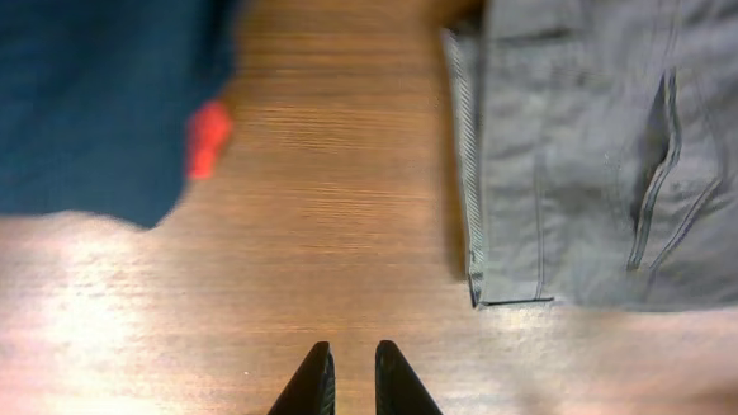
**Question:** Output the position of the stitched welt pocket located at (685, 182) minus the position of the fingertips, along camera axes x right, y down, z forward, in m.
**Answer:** (0.184, -0.053, 0.133)

